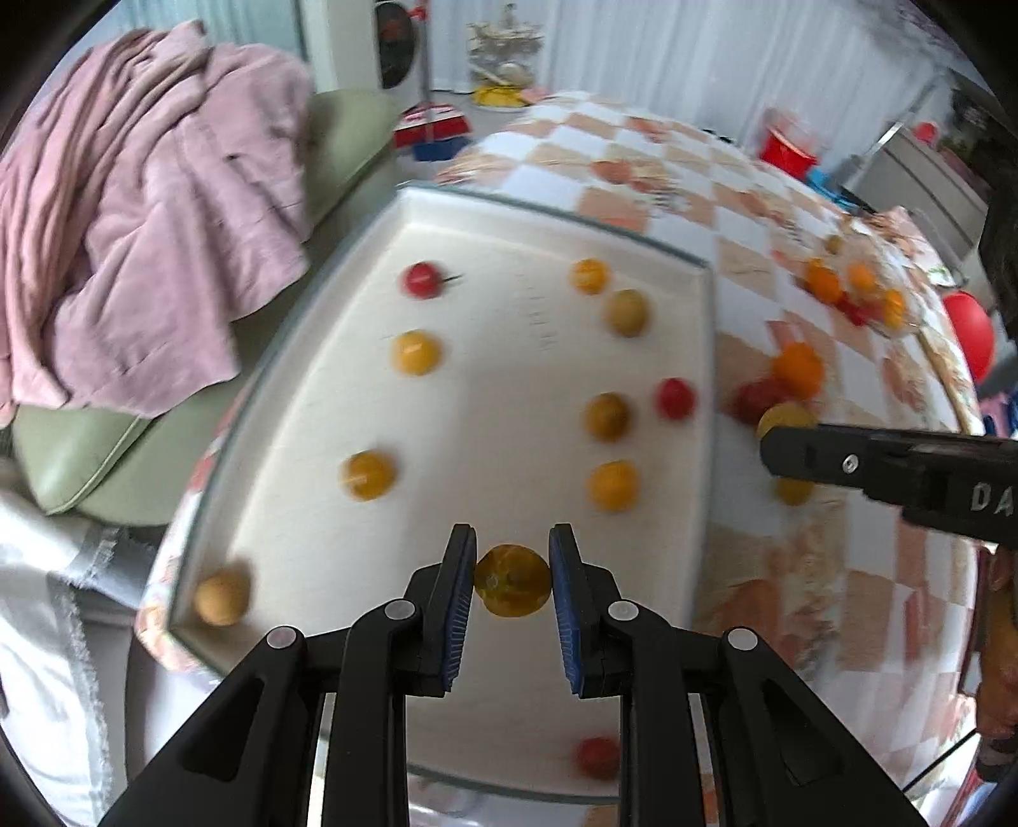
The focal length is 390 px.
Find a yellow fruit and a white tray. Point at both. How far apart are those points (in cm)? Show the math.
Yellow fruit: pixel (418, 351), depth ≈ 18.0 cm
White tray: pixel (493, 449), depth ≈ 18.3 cm
Difference across the image ≈ 5.8 cm
Depth difference = 18.3 − 18.0 = 0.3 cm
Straight-line distance = √(difference across the image² + depth difference²) = √(5.8² + 0.3²) = 5.8 cm
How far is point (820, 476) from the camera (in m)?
0.101
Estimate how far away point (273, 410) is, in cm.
17.0
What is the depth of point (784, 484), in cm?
17.9
